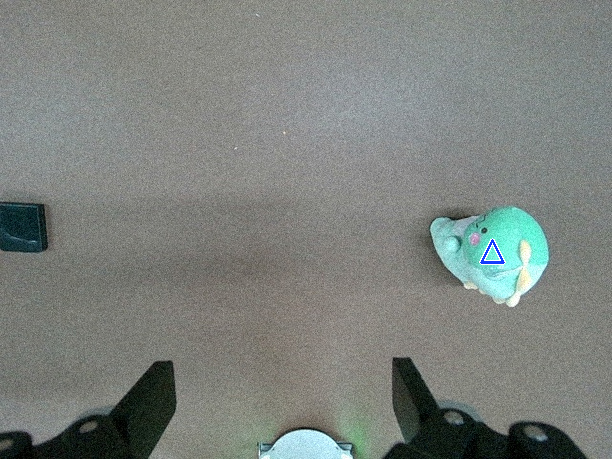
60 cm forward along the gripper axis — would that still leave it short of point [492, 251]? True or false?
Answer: false
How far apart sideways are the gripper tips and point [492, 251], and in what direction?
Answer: Laterally, point [492, 251] lies away from the gripper tips by 25.1 cm to the right.
